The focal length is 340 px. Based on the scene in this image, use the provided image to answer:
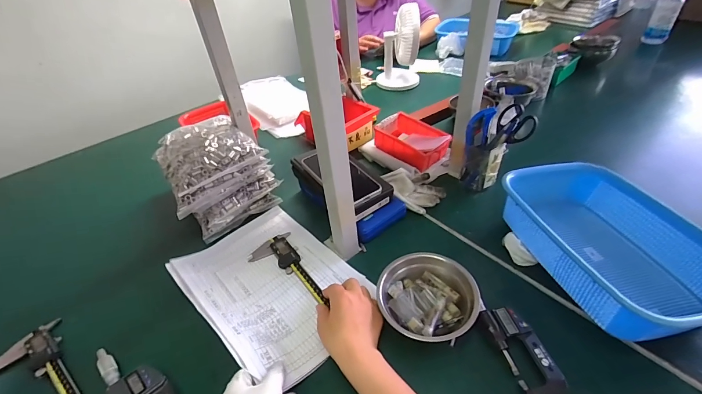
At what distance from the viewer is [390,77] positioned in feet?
3.319

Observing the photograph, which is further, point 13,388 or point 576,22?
point 576,22

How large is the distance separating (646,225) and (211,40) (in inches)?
28.94

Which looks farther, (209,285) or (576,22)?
(576,22)

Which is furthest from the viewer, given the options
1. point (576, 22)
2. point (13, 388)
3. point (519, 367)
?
point (576, 22)

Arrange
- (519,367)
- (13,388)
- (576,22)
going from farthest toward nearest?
1. (576,22)
2. (13,388)
3. (519,367)

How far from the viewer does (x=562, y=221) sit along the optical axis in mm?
573

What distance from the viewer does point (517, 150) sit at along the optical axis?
120.3 cm

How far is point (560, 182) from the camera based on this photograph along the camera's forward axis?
0.574 meters

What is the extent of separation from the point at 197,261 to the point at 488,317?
453mm

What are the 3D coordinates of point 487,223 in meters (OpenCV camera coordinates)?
(0.230, 0.045, 0.566)

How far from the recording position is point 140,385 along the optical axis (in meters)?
0.412

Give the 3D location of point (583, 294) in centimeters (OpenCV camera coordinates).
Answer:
(28.4, 11.8, 40.9)

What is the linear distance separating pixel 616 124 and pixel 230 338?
1096 millimetres

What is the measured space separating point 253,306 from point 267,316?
0.095ft

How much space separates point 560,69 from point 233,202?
2.786 ft

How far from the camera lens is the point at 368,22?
4.061 feet

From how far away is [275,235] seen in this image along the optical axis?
0.597 m

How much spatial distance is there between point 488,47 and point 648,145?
0.551m

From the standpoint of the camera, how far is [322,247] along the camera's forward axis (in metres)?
0.569

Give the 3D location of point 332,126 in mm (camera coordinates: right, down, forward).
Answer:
(-22, -83, 391)

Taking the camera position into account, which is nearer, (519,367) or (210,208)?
(519,367)

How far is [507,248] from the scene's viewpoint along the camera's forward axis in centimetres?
52.0
